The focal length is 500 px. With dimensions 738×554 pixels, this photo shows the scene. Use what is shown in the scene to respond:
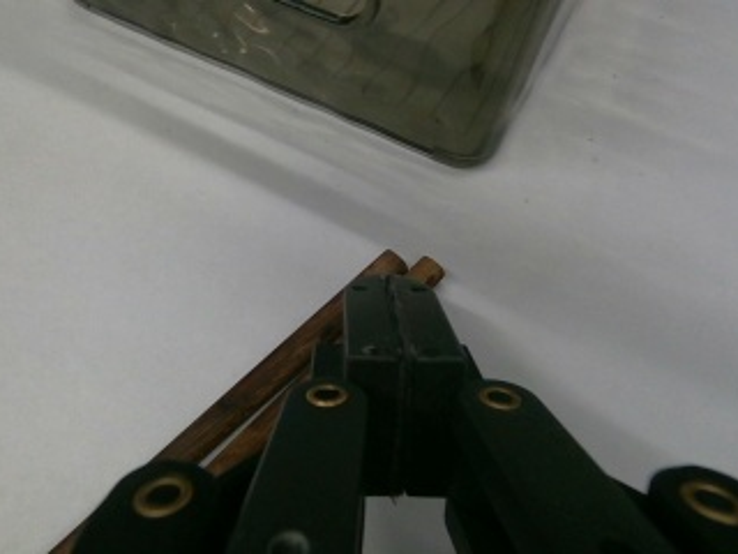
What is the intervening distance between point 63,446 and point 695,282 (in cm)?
14.5

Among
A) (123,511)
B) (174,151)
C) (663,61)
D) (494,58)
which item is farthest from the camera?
(663,61)

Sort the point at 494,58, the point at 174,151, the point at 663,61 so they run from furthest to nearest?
the point at 663,61
the point at 174,151
the point at 494,58

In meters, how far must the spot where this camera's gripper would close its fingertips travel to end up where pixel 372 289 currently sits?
0.02

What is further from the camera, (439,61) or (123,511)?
(439,61)

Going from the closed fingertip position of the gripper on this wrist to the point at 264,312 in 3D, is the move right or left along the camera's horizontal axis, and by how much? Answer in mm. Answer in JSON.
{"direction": "left", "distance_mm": 25}

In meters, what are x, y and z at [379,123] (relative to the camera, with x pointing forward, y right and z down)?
(0.134, 0.002, -0.041)

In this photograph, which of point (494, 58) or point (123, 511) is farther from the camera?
point (494, 58)

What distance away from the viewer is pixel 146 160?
0.13 m

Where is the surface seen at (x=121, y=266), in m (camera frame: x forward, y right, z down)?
(0.117, -0.060, -0.003)

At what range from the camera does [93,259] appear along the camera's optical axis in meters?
0.12

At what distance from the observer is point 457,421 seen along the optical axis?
2.68 inches

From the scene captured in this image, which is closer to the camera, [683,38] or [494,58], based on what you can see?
[494,58]

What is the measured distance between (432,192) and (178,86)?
8.1cm

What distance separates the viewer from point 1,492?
96mm

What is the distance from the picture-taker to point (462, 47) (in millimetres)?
105

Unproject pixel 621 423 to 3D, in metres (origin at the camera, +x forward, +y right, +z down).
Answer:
(0.107, 0.052, 0.030)

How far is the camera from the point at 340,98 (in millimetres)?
132

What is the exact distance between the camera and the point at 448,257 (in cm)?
12.4

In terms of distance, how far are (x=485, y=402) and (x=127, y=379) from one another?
78 millimetres

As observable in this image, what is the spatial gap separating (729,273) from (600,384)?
44 mm

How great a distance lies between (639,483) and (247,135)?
123mm

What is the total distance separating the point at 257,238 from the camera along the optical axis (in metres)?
0.12

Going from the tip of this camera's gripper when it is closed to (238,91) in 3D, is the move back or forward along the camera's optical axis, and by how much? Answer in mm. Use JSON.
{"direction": "forward", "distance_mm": 31}

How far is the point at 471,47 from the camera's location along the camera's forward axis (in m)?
0.10

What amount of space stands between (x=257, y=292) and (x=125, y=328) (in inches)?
1.22

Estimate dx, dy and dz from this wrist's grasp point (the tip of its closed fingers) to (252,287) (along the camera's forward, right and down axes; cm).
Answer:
(0.3, -2.8, -0.4)
